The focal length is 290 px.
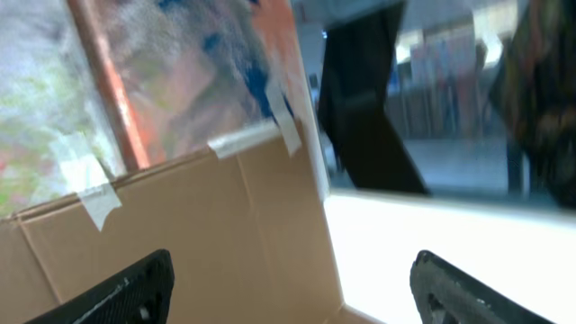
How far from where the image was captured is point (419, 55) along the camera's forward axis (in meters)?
0.547

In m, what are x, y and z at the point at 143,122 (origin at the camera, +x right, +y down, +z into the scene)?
(-0.265, -0.071, 0.527)

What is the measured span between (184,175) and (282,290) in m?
0.393

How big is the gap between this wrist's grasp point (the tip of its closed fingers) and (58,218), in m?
0.505

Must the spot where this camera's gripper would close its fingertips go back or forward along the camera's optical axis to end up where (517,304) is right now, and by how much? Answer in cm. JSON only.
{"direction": "back", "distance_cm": 3.4}

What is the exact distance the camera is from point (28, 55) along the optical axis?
16.70 inches

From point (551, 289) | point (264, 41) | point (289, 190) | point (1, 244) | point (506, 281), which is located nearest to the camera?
point (1, 244)

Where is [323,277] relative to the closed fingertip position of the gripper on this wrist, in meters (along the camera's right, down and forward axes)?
(0.098, 0.299, 0.746)

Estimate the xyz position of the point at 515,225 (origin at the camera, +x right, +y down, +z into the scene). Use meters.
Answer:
(0.396, 0.111, 0.509)

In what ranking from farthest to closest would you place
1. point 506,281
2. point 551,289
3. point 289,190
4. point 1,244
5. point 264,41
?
1. point 289,190
2. point 264,41
3. point 506,281
4. point 551,289
5. point 1,244

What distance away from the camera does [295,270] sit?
77.0 cm

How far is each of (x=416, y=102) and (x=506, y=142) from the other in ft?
0.560

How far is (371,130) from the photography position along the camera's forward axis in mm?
686

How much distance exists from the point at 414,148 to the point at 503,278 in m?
0.295

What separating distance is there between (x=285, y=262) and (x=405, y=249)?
29.4cm

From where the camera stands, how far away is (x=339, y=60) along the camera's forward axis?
2.230 ft

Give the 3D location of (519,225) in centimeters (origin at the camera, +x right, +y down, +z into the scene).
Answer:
(40.1, 11.0, 50.5)

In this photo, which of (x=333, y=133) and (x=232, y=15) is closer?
(x=232, y=15)

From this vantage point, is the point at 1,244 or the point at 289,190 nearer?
the point at 1,244

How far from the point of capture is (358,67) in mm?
651

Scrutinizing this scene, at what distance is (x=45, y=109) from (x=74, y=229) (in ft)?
0.622

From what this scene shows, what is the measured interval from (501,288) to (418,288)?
626 millimetres

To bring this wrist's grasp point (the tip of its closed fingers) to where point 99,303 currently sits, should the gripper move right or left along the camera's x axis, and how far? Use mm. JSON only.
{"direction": "left", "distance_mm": 40}

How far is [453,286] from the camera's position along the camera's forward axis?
0.072m

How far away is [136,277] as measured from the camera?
0.077m

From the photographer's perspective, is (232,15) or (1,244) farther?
(232,15)

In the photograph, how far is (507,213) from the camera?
0.534m
